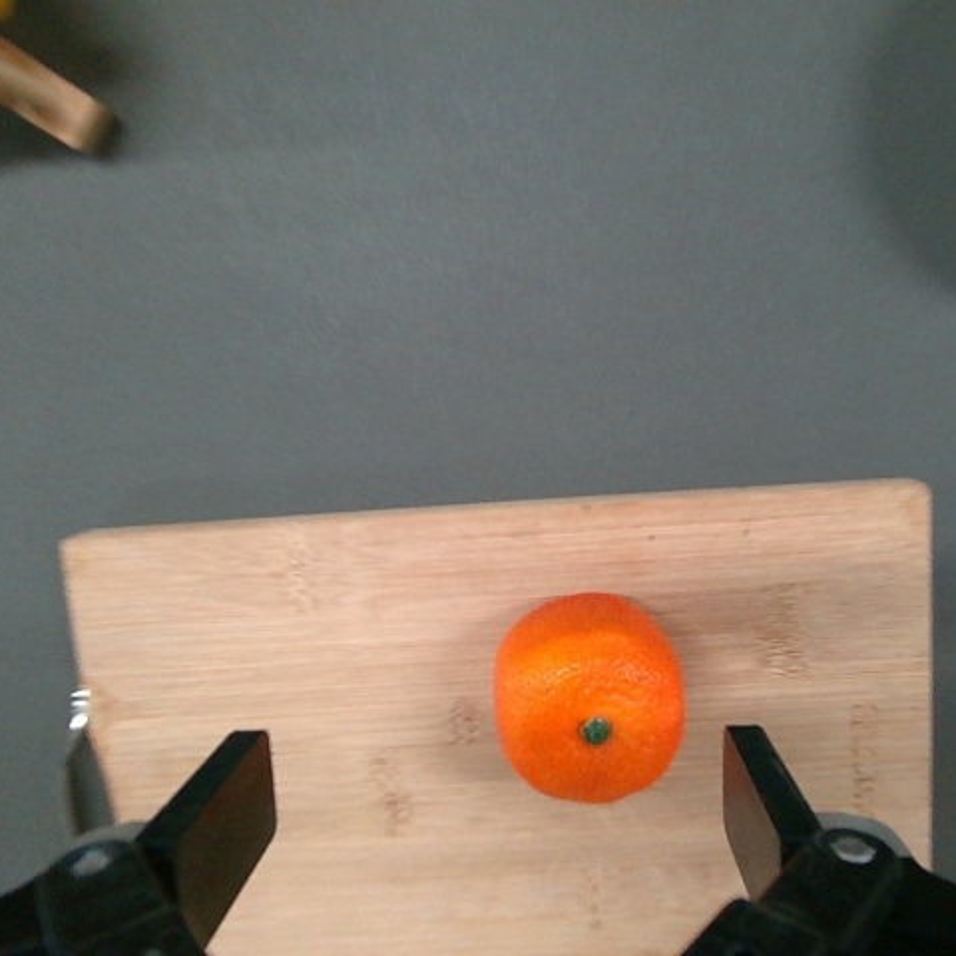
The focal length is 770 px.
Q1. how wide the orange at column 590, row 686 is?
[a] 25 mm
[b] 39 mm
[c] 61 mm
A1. c

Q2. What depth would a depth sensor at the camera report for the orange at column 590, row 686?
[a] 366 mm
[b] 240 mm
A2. b

